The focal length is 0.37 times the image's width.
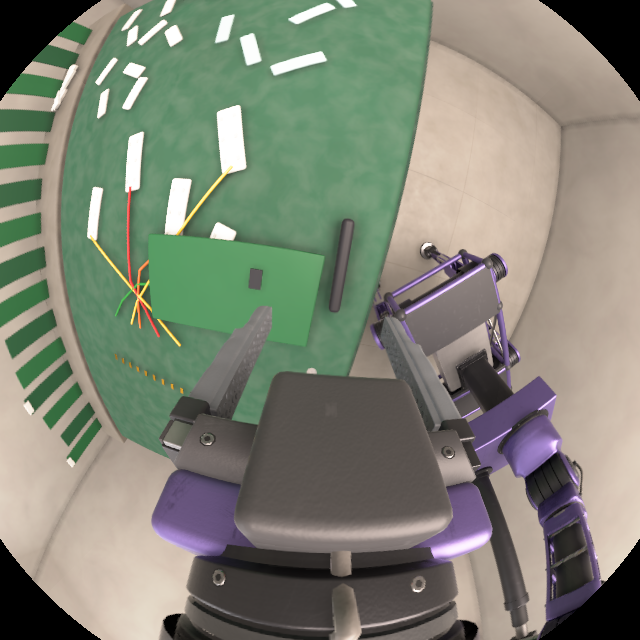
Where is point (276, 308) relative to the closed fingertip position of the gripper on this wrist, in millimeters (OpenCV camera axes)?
(-83, -22, 244)

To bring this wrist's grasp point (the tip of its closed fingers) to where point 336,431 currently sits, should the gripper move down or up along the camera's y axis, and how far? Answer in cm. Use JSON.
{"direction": "down", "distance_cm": 1.7}

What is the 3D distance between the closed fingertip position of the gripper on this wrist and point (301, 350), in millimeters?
304

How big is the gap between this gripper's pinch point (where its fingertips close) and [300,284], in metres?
0.237

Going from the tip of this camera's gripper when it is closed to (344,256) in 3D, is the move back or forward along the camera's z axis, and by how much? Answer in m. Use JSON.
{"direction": "forward", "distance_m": 0.185}

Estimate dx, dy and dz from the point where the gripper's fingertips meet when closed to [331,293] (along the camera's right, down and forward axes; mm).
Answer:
(13, -45, 217)

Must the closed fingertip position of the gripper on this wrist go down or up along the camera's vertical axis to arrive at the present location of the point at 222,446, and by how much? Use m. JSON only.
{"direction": "down", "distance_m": 0.032}

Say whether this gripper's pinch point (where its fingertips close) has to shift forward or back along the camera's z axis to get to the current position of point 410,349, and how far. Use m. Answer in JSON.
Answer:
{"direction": "back", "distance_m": 0.045}

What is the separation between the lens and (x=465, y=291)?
0.556m

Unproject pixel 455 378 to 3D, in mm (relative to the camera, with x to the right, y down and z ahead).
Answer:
(488, 211, 726)

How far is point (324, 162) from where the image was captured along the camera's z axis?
1.029 feet

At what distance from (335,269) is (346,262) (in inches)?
0.84

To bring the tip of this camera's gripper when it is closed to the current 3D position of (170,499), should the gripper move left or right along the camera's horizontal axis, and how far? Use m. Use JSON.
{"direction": "left", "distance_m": 0.039}

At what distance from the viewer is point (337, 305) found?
0.390 meters

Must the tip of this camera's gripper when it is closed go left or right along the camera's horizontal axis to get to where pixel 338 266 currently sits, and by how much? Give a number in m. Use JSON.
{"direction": "right", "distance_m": 0.024}

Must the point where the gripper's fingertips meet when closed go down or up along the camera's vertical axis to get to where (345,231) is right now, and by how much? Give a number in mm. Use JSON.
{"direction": "up", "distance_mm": 136}

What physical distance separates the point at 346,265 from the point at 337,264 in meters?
0.014

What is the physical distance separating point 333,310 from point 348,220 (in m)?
0.150

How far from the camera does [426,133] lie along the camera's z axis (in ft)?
2.714

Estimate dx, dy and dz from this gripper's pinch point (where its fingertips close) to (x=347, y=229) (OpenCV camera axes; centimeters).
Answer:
(3.6, -13.9, 16.6)
